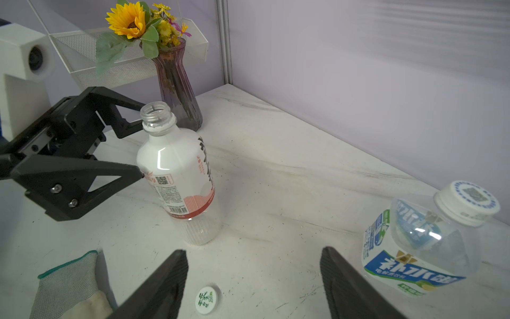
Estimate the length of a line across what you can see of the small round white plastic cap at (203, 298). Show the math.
Actual size ~ 2.8 cm
Edges: (197, 295), (215, 305)
Apparent size = sqrt((215 - 197)**2 + (305 - 295)**2) = 21 px
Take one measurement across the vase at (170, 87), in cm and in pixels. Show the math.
Actual size ~ 7.3 cm
Edges: (160, 90), (190, 84)
Apparent size = sqrt((190 - 160)**2 + (90 - 84)**2) = 31 px
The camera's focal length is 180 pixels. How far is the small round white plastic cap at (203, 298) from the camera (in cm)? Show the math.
Distance from the camera = focal length * actual size / apparent size = 180 * 2.8 / 21 = 24.0 cm
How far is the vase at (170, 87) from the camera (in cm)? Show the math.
Distance from the camera = focal length * actual size / apparent size = 180 * 7.3 / 31 = 42.4 cm
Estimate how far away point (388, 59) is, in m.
0.37
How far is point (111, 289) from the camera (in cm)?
26.5
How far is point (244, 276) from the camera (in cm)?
27.5
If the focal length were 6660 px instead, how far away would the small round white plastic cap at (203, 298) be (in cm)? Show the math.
Distance from the camera = focal length * actual size / apparent size = 6660 * 2.8 / 21 = 888.0 cm
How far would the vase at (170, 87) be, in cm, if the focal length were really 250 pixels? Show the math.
Distance from the camera = focal length * actual size / apparent size = 250 * 7.3 / 31 = 58.9 cm
